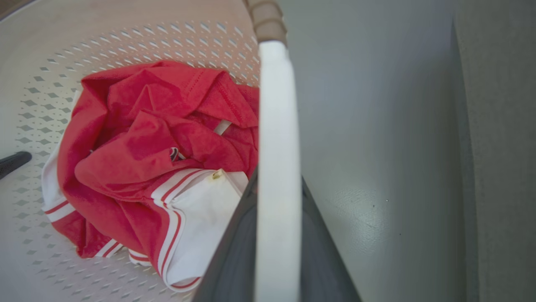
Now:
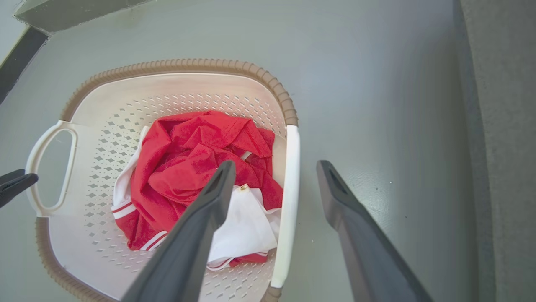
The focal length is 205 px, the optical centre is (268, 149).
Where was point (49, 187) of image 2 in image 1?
hidden
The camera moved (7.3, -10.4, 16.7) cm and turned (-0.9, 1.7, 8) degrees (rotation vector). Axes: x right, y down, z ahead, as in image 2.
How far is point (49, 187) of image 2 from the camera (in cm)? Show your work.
Match in image 1: hidden, so can't triangulate
Depth by eye ≈ 42.3 cm
